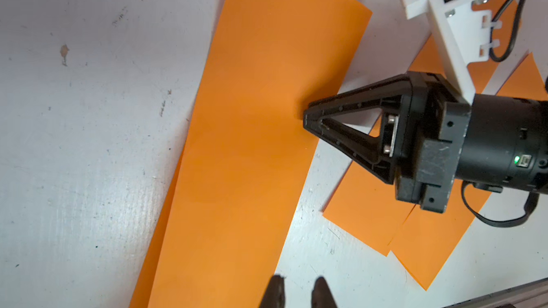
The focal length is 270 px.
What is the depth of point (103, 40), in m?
0.16
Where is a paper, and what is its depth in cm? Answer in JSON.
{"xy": [365, 210], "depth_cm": 27.6}
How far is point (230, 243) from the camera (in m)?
0.22
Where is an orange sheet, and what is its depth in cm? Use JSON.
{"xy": [292, 25], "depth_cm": 20.5}
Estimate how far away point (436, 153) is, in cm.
15.2
